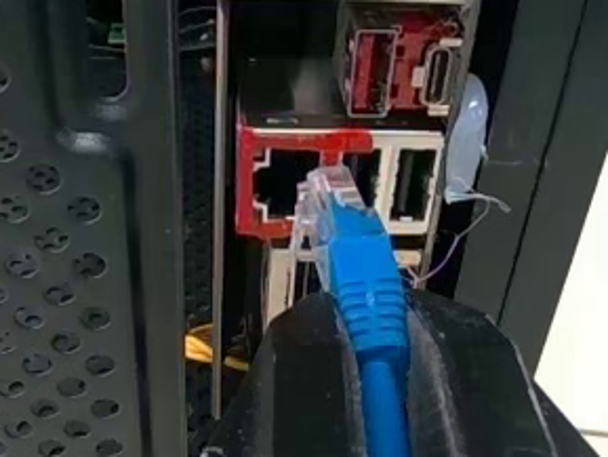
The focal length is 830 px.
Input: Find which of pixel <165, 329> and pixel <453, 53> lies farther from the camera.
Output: pixel <165, 329>
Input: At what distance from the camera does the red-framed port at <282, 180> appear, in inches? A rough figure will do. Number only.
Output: 5
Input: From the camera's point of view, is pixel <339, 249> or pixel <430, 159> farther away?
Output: pixel <430, 159>
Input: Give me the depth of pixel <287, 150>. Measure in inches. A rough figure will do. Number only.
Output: 5
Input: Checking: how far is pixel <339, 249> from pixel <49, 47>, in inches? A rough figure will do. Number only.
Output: 2
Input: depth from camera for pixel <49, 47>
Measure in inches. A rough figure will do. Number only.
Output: 5
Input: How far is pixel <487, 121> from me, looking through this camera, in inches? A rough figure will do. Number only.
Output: 5
